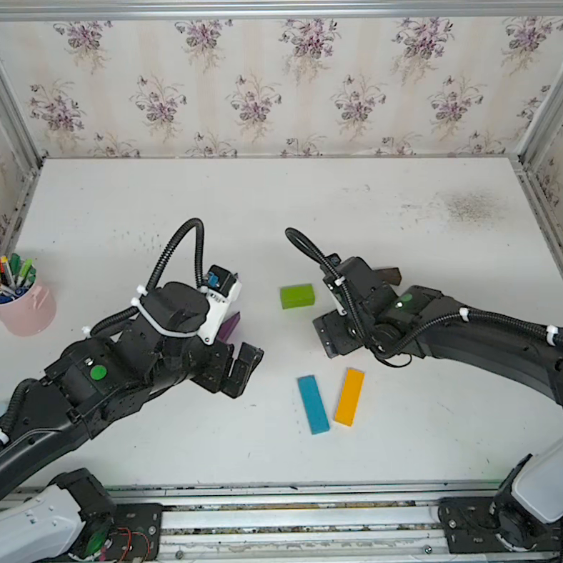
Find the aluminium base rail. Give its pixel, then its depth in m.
(340, 546), 0.737 m
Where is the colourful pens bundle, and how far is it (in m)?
(8, 278), 0.901 m
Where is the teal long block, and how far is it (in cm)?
(309, 388), 87.3 cm
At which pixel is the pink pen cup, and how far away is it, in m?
(31, 313), 0.881 m
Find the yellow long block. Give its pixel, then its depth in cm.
(349, 399), 87.5 cm
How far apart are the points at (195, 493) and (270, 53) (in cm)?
81.3
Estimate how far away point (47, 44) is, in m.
1.03
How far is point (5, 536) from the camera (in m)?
0.54
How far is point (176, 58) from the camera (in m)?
1.07
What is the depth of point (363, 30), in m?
1.04
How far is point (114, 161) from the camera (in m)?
1.25
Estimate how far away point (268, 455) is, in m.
0.81
